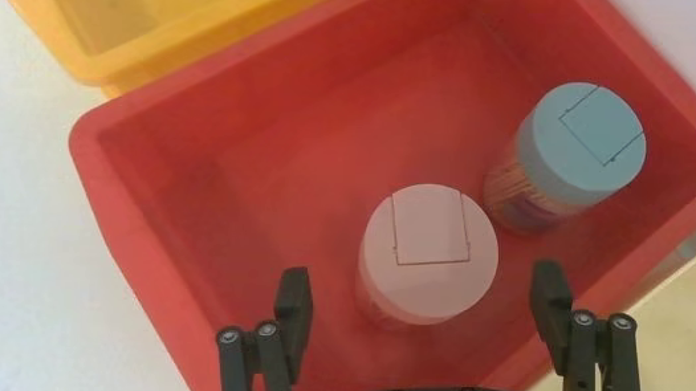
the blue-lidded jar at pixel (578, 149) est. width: 4.5 centimeters
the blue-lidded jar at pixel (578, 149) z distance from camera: 21.0 centimeters
